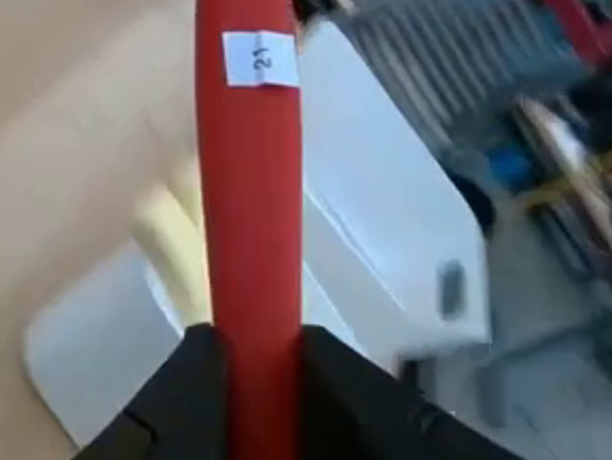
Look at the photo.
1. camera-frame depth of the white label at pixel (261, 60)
93 millimetres
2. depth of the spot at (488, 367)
3067 millimetres
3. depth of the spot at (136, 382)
223 millimetres
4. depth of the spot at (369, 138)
492 millimetres
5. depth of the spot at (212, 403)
76 millimetres
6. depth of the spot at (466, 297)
473 millimetres
